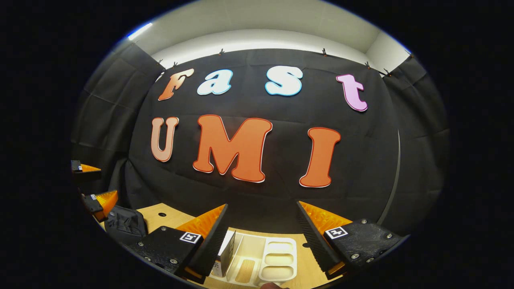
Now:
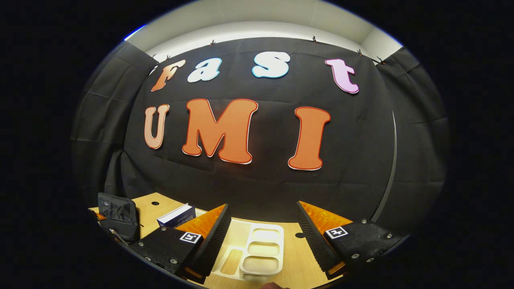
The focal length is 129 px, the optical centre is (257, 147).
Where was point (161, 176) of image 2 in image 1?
[169, 188]
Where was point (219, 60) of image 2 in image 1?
[230, 72]
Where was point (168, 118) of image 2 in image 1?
[177, 132]
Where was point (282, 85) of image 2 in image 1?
[296, 103]
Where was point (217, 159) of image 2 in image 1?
[229, 177]
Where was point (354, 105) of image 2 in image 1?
[362, 123]
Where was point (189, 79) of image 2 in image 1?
[199, 91]
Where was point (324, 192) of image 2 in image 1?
[331, 206]
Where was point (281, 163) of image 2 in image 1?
[292, 181]
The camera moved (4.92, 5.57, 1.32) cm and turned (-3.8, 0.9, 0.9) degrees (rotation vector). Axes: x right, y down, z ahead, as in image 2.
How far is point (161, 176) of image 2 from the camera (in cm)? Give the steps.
In image 1: (169, 188)
Lens distortion: too large to triangulate
Depth by eye ≈ 63.6 cm
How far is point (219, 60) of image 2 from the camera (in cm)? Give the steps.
In image 1: (230, 72)
Lens distortion: too large to triangulate
Depth by eye ≈ 58.1 cm
